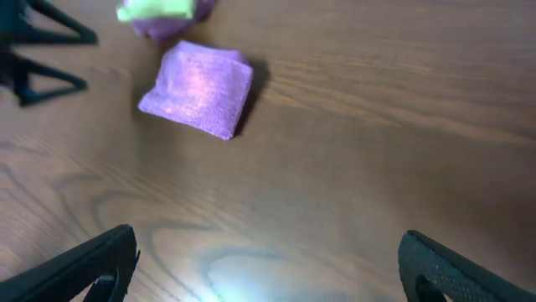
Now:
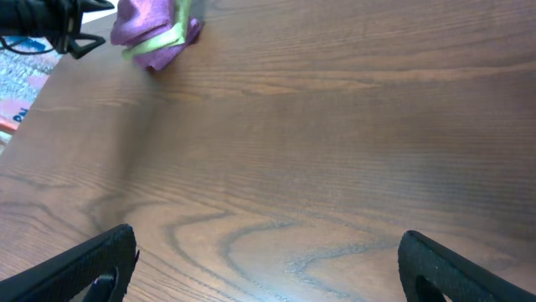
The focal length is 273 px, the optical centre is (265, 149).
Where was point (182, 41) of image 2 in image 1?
[190, 16]
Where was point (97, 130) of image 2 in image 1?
[79, 95]
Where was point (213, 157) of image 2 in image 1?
[206, 160]
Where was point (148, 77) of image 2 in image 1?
[146, 46]
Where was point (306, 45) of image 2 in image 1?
[328, 58]
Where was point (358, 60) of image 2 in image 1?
[380, 90]
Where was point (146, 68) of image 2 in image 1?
[145, 35]
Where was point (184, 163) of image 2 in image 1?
[173, 158]
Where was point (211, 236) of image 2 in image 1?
[191, 249]
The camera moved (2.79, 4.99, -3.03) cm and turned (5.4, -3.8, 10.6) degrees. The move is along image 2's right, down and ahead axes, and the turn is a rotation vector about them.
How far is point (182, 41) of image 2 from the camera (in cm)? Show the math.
Same point in image 1: (190, 16)
Lens distortion: small
With the camera's turn undone = (190, 16) rotated by (-5.4, 3.8, -10.6) degrees = (192, 62)
Disparity in y = 62 - 41 = 21 px
Pixels from centre = 62 - 149 = -87 px
Depth = (focal length * move down - pixels from centre * move ahead) / disparity = (273 * 4.99 - (-87) * (-3.03)) / 21 = (1362.27 - 263.61) / 21 = 1098.66 / 21 = 52.3 cm
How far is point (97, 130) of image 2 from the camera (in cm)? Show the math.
Same point in image 1: (79, 95)
Lens distortion: small
With the camera's turn undone = (79, 95) rotated by (-5.4, 3.8, -10.6) degrees = (102, 154)
Disparity in y = 154 - 130 = 24 px
Pixels from centre = 154 - 149 = 5 px
Depth = (focal length * move down - pixels from centre * move ahead) / disparity = (273 * 4.99 - 5 * (-3.03)) / 24 = (1362.27 - (-15.15)) / 24 = 1377.42 / 24 = 57.4 cm
